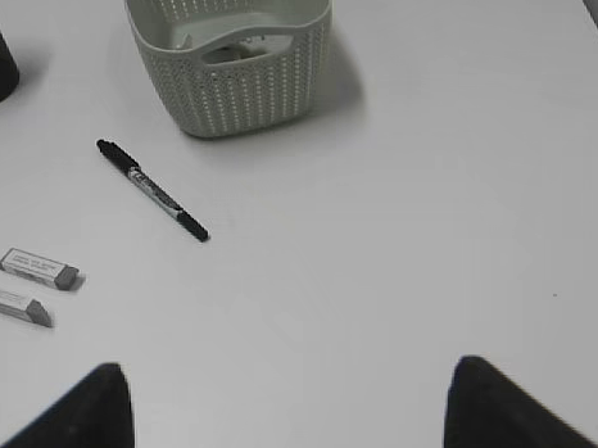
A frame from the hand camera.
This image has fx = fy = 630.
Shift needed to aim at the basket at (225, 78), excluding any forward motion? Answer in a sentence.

I'd say 4.3cm to the left and 1.1cm up.

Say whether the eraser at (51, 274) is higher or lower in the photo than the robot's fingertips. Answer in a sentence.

In the photo, the eraser at (51, 274) appears higher than the robot's fingertips.

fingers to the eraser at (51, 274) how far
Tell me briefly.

Approximately 34.8cm.

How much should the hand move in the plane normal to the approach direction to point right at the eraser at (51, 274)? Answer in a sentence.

Move the gripper 15.7cm to the left and 10.2cm down.

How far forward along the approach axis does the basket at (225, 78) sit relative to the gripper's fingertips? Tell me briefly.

40.0cm forward.

